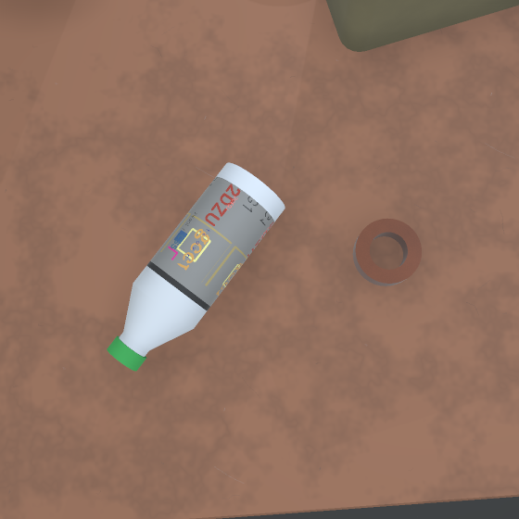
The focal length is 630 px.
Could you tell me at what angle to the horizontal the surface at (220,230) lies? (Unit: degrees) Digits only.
9

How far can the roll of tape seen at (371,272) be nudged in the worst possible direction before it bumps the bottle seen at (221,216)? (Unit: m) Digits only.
0.067

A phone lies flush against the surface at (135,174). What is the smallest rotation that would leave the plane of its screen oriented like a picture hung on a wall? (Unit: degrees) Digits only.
90

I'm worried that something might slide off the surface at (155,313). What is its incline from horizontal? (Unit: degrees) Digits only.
28

